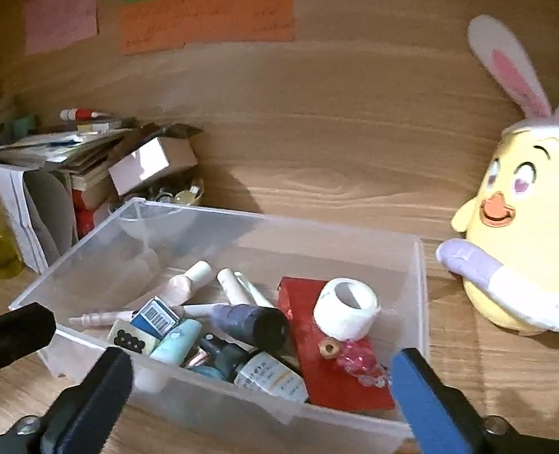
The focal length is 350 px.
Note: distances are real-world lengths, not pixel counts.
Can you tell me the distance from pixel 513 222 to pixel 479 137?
0.432 ft

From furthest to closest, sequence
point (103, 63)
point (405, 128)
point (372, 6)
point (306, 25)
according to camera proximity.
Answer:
point (103, 63), point (405, 128), point (306, 25), point (372, 6)

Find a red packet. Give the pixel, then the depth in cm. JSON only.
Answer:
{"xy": [340, 382], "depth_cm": 18.5}

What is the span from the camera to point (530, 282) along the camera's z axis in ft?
0.64

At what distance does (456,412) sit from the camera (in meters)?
0.07

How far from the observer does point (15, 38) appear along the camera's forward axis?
358 mm

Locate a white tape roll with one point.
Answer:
(348, 306)

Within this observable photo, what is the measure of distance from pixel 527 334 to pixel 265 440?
0.796 feet

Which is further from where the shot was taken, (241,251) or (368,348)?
(241,251)

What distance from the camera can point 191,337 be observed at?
237mm

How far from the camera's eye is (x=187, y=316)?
26.4 cm

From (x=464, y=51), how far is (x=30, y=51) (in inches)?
21.49

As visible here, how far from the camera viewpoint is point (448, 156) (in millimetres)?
331

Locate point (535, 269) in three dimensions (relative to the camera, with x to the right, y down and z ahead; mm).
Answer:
(182, 25, 199)

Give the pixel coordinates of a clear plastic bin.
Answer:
(244, 425)

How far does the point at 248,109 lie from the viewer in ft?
1.19

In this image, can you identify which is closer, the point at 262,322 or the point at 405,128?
the point at 262,322

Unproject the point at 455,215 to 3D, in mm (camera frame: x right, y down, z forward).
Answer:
(192, -16, 349)

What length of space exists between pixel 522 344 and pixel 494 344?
32 millimetres

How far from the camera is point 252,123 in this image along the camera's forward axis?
36.8 centimetres
